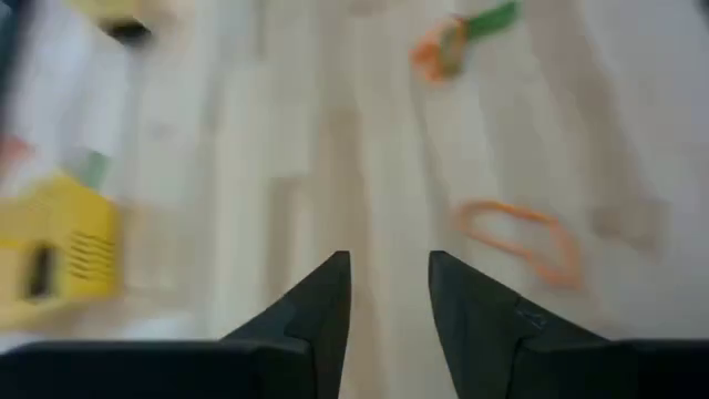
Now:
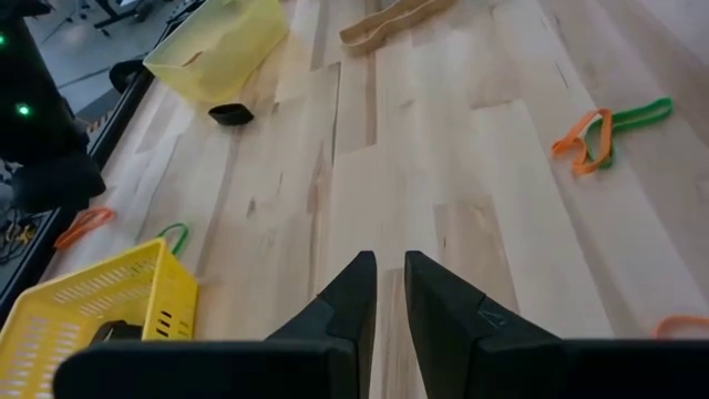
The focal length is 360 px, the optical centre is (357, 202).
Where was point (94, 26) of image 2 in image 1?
out of view
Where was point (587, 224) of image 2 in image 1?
[431, 129]
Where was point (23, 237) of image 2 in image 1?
out of view
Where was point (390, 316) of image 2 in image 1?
[272, 220]
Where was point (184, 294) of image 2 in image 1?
[101, 216]
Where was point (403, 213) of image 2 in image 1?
[286, 127]
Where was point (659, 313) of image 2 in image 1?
[467, 201]
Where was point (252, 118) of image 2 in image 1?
[148, 33]
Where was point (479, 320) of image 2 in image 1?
on the gripper
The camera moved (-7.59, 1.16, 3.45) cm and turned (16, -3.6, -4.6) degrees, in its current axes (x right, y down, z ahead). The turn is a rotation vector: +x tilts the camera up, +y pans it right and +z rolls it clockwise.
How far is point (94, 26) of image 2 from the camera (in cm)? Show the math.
Same point in image 1: out of view, so can't triangulate
Depth by eye ≈ 418.1 cm
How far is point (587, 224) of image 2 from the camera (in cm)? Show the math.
Same point in image 1: (431, 129)
Lens distortion: small
With the camera's turn undone = (431, 129) rotated by (-16, 3.6, 4.6) degrees = (455, 237)
Parallax in x = 455 - 587 = -132 px
Pixels from centre = 455 - 357 = 98 px
Depth = (focal length × move right - pixels from centre × move ahead) / parallax = (360 × (-7.59) - 98 × 3.45) / (-132) = (-2732.4 - 338.1) / (-132) = -3070.5 / (-132) = 23.3 cm
